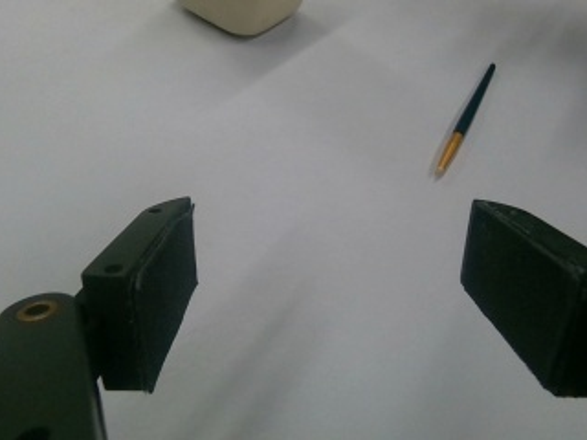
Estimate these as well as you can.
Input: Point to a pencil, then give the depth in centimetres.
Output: (468,120), 26.7 cm
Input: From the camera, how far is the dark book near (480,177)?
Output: I can't tell, because I don't see any dark book.
